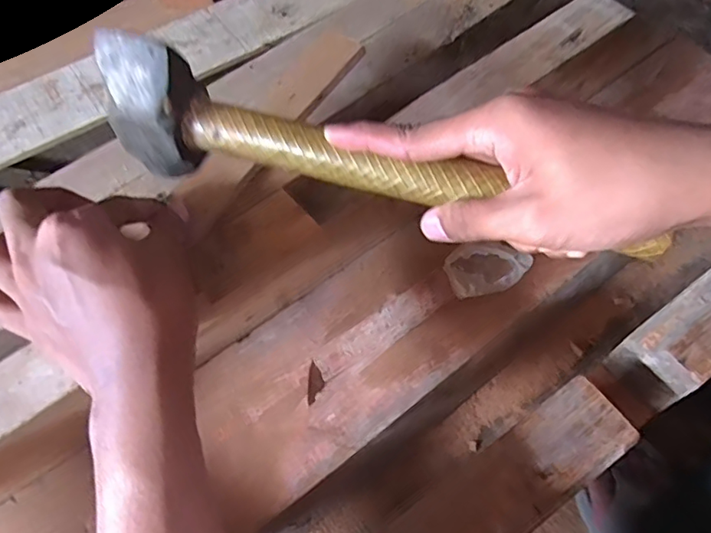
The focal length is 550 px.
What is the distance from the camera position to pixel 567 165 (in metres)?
0.237

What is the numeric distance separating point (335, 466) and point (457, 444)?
0.346 ft

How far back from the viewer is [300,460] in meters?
0.377

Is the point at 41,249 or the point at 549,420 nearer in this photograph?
the point at 41,249

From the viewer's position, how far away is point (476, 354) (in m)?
0.410

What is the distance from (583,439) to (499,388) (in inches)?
4.60

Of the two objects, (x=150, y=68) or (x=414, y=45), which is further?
(x=414, y=45)

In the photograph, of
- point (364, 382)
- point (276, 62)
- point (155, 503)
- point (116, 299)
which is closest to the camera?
point (155, 503)

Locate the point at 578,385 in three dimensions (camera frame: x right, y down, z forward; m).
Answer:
(0.140, 0.075, 0.347)

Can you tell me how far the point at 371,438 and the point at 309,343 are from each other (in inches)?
3.79

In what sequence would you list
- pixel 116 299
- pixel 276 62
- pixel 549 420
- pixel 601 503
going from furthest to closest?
pixel 601 503, pixel 276 62, pixel 549 420, pixel 116 299

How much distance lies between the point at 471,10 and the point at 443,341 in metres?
0.312

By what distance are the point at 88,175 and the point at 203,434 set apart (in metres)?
0.222

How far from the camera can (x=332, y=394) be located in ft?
1.338

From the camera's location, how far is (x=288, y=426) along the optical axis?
15.61 inches

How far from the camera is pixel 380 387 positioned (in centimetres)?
40.3

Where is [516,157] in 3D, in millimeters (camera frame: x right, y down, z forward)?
(73, -50, 251)

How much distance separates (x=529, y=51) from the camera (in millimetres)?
481

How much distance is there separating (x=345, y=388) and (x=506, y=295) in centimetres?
14.2

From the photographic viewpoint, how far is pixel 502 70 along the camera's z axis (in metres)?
0.472

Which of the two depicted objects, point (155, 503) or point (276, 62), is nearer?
point (155, 503)

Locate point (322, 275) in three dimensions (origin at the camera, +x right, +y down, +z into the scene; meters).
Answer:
(-0.028, 0.008, 0.478)

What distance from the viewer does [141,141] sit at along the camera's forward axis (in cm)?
30.8
